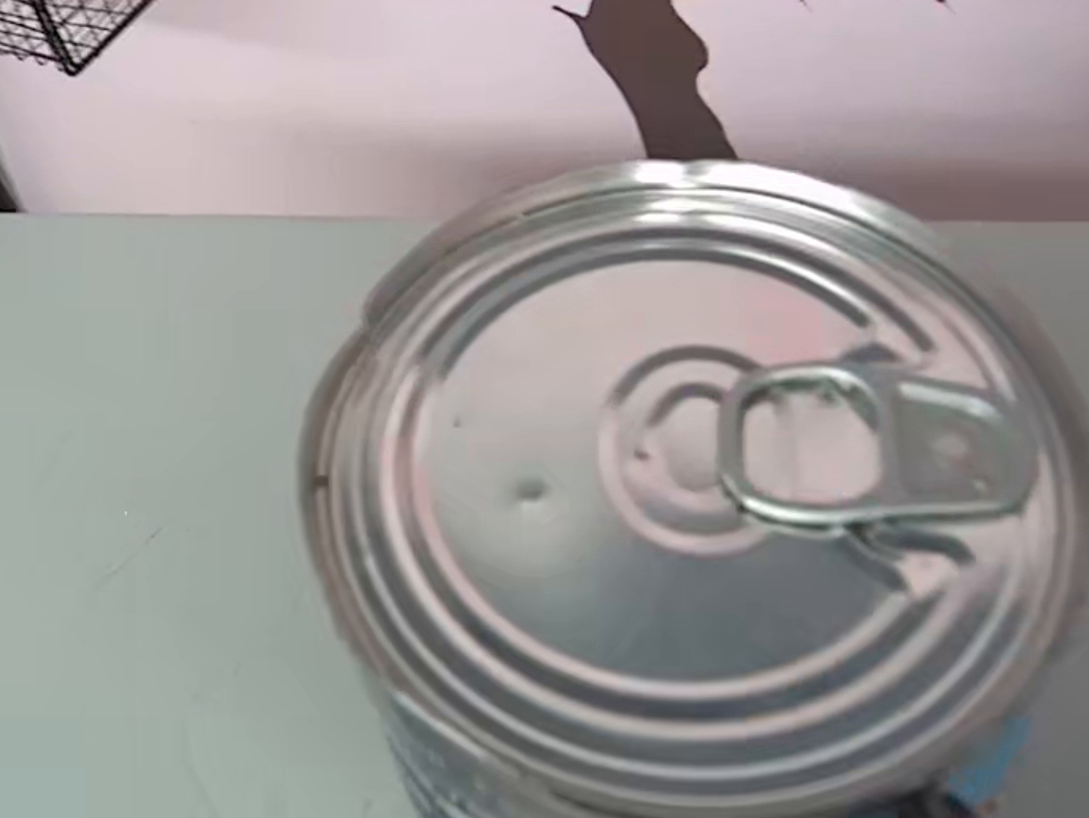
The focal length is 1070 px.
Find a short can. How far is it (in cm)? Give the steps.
Pixel: (700, 485)
Edges: (303, 465), (998, 760)
Span in pixels = sqrt((998 - 303)^2 + (760 - 465)^2) = 755 px
True span: about 7.5 cm
Depth = focal length * true span / span in pixels = 1070 * 7.5 / 755 = 10.6 cm
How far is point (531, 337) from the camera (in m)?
0.133
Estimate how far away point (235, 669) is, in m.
0.232
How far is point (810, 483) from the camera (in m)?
0.114
